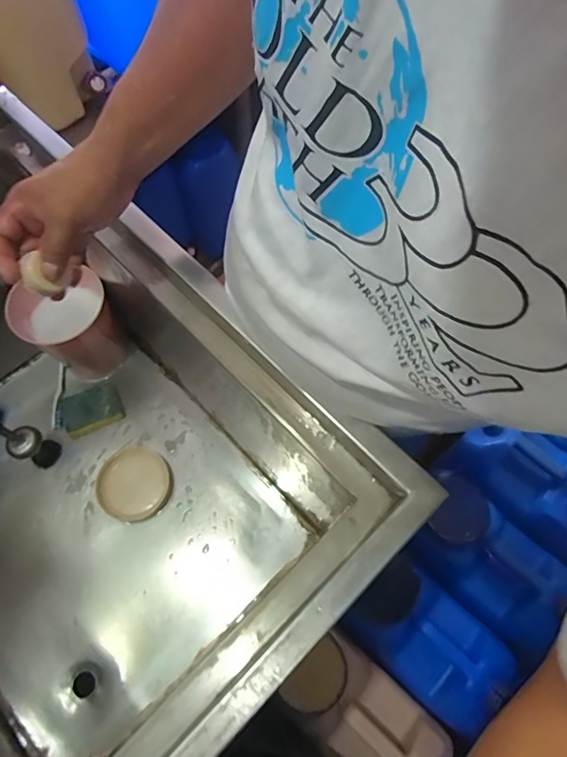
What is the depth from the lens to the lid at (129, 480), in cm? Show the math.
Opposite edges: (95, 485), (173, 485)
Actual span across the line of sight ~ 13.4 cm
Span in pixels = 173 - 95 = 78 px
Focal length ~ 480 px
Distance = focal length * actual span / span in pixels = 480 * 13.4 / 78 = 82.5 cm
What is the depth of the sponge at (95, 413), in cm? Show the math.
Opposite edges: (58, 424), (120, 397)
Actual span across the line of sight ~ 12.1 cm
Span in pixels = sqrt((120 - 58)**2 + (424 - 397)**2) = 68 px
Distance = focal length * actual span / span in pixels = 480 * 12.1 / 68 = 85.4 cm
